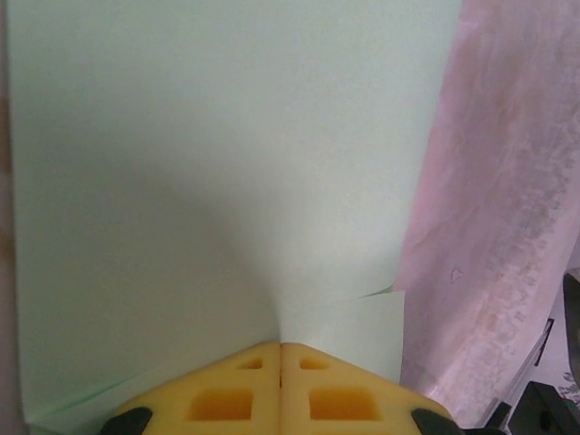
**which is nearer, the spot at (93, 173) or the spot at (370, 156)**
spot at (93, 173)

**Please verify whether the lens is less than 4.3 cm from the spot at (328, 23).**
No.

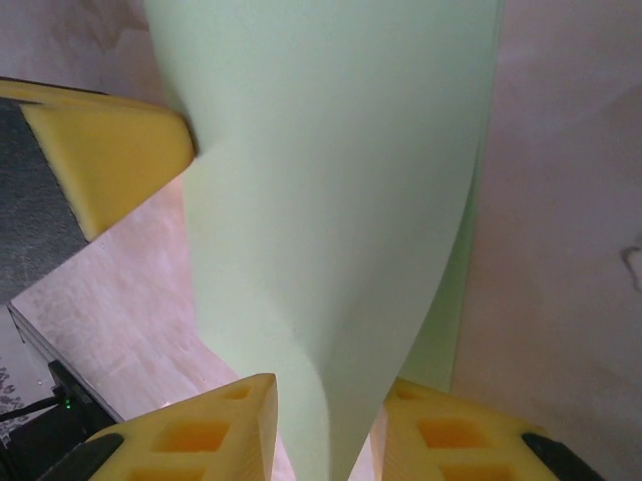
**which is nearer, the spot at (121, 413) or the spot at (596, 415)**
spot at (596, 415)

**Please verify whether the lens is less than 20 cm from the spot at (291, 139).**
Yes.

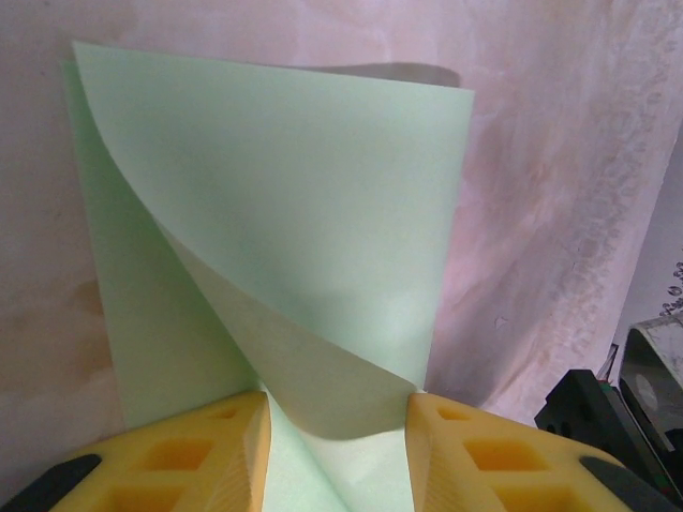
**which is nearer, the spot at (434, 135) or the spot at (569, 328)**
spot at (434, 135)

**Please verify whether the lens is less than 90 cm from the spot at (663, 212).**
Yes.

